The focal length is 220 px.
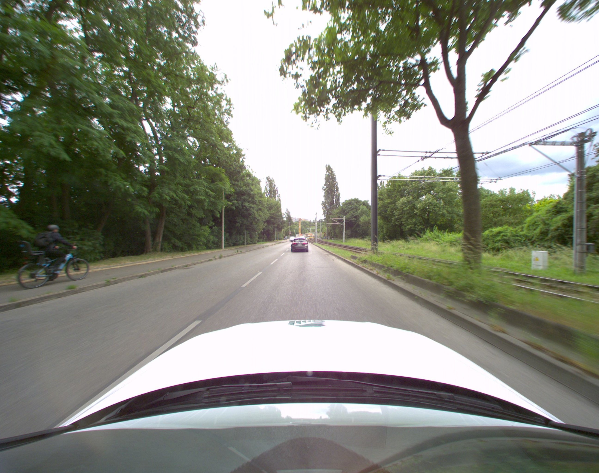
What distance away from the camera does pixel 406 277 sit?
22.2 feet

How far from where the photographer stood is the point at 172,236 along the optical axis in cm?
1951

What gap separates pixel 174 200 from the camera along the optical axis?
44.9 feet

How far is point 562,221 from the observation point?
15839mm

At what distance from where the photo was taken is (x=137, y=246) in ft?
55.0

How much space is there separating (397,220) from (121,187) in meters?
37.8

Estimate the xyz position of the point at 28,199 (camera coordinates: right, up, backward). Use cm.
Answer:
(-1521, 193, -1237)

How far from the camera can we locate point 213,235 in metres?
27.0

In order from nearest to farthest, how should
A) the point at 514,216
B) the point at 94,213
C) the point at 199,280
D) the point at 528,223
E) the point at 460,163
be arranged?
1. the point at 460,163
2. the point at 199,280
3. the point at 94,213
4. the point at 528,223
5. the point at 514,216

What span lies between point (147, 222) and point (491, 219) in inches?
1573

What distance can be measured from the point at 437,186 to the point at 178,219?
114 feet

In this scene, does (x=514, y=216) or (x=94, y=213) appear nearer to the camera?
(x=94, y=213)

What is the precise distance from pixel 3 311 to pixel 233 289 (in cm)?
491

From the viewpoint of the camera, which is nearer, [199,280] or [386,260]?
[199,280]

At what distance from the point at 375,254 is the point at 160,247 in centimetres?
1552

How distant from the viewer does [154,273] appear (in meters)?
9.91

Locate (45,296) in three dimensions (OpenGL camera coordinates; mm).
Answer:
(-6690, -1566, -5799)

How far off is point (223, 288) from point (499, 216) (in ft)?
122

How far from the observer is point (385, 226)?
43.2 meters

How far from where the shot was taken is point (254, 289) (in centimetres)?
675

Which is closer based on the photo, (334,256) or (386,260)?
(386,260)

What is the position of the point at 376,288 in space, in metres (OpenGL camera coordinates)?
(2.14, -1.54, -6.55)

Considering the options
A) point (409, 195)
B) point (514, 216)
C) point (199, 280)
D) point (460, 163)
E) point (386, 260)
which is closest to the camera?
point (460, 163)
